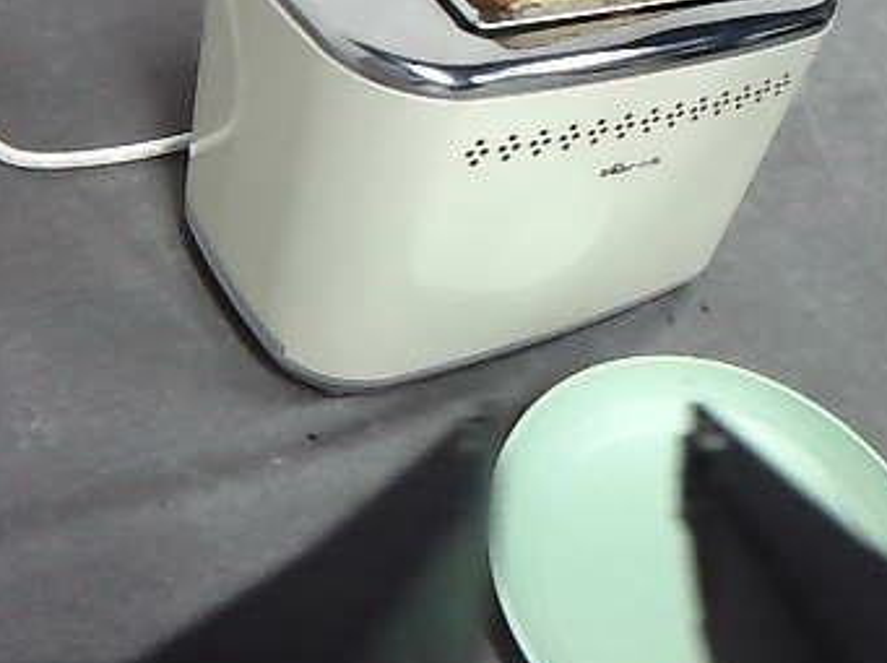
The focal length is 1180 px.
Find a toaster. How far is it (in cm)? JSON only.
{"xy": [435, 183], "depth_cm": 41.1}
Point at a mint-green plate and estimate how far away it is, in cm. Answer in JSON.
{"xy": [591, 555], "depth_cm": 47.3}
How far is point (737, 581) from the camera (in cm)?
10.3
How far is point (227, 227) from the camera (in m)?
0.481
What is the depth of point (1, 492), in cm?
42.8
